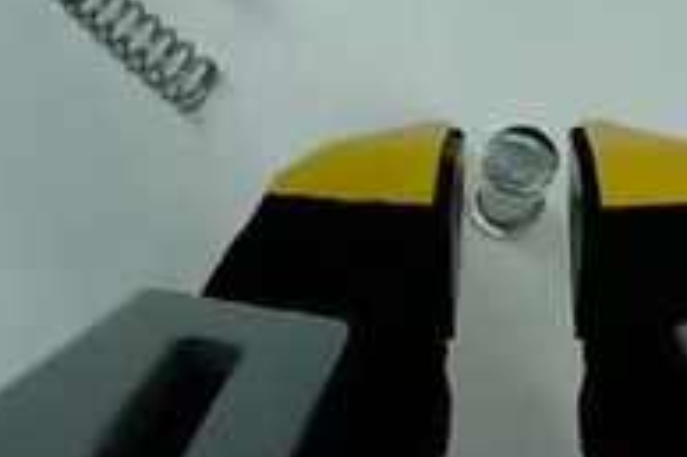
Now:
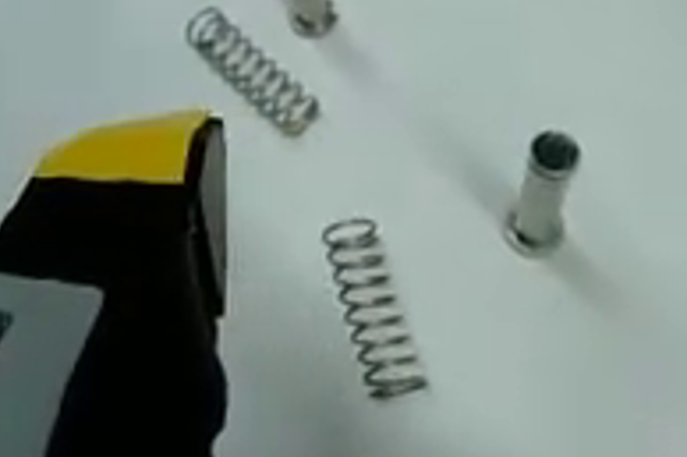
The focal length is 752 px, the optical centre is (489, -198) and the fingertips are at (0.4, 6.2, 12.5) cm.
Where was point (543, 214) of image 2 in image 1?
[512, 204]
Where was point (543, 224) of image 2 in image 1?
[514, 210]
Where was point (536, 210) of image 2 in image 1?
[502, 203]
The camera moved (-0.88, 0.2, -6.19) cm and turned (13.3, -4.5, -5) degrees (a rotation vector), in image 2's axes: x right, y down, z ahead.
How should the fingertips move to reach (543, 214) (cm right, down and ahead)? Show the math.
Match in image 1: (512, 204)
Lens distortion: noticeable, but triangulation still works here
Without the rotation = (512, 204) rotated by (-13.3, 4.5, 5) degrees = (531, 471)
Parallax in y = 471 - 214 = 257 px
Pixels from centre = 471 - (-198) = 669 px
Depth = (focal length * move down - pixels from centre * move ahead) / parallax = (752 * 0.2 - 669 * (-6.19)) / 257 = (150.4 - (-4141.11)) / 257 = 4291.51 / 257 = 16.7 cm
Right of the camera ≈ 1.3 cm
Down from the camera ≈ 10.3 cm
From the fingertips = (right, down, depth) - fingertips = (1.3, 10.3, 16.7) - (0.4, 6.2, 12.5) = (0.9, 4.1, 4.2) cm
Would the fingertips close on that exact spot? no
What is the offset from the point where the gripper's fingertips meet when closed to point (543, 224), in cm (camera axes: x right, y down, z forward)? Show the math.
Match in image 1: (514, 210)
Lens distortion: noticeable, but triangulation still works here
Without the rotation = (514, 210) rotated by (-13.3, 4.5, 5) degrees = (533, 480)
Parallax in y = 480 - 224 = 256 px
Pixels from centre = 480 - (-198) = 678 px
Depth = (focal length * move down - pixels from centre * move ahead) / parallax = (752 * 0.2 - 678 * (-6.19)) / 256 = (150.4 - (-4196.82)) / 256 = 4347.22 / 256 = 17.0 cm
Right of the camera ≈ 1.4 cm
Down from the camera ≈ 10.8 cm
From the fingertips = (right, down, depth) - fingertips = (1.4, 10.8, 17.0) - (0.4, 6.2, 12.5) = (1.0, 4.6, 4.5) cm
Would the fingertips close on that exact spot? no
